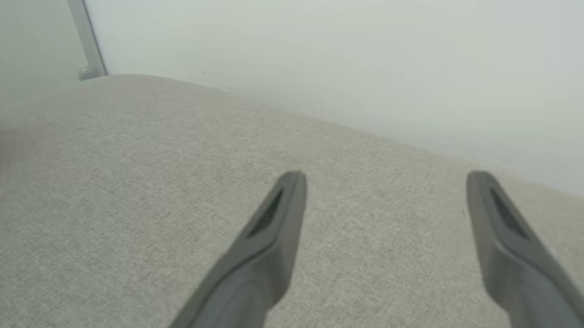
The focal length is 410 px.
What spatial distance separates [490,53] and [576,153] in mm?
168

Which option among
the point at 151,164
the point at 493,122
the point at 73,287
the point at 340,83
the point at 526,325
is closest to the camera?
the point at 526,325

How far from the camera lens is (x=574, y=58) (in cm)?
40.6

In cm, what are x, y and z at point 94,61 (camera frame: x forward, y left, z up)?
(103.1, 44.3, 23.7)

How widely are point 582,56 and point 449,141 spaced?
0.207 metres

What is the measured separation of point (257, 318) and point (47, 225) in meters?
0.314

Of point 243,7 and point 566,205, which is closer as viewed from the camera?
point 566,205

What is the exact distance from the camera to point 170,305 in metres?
0.265

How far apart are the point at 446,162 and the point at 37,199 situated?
1.188 feet

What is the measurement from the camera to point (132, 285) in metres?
0.281

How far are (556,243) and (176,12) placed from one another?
74.4 centimetres

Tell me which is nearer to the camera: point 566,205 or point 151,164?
point 566,205

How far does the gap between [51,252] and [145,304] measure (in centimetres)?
9.3

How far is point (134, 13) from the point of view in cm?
88.0

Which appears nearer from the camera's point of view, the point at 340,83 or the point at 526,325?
the point at 526,325

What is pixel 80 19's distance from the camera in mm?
977

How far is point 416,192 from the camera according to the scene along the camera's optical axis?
1.115 feet

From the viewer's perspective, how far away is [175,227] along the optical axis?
326 millimetres

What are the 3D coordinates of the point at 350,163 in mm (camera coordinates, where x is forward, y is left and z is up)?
(390, -56, 1)

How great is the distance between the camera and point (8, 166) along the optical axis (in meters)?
0.425

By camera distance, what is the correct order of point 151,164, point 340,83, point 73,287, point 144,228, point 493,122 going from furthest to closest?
point 340,83
point 493,122
point 151,164
point 144,228
point 73,287

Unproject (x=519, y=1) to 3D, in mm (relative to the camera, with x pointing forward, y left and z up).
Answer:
(419, -257, 188)

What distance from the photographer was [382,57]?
56.6 cm
